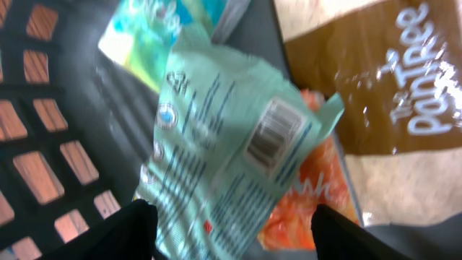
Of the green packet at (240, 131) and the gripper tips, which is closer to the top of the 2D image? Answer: the green packet at (240, 131)
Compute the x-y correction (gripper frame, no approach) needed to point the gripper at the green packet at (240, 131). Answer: right: 0.4 cm, up: 3.0 cm
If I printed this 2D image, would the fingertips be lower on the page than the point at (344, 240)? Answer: nope
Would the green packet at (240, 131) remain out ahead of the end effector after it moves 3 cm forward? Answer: nope
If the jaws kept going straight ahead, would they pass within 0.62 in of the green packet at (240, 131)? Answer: nope
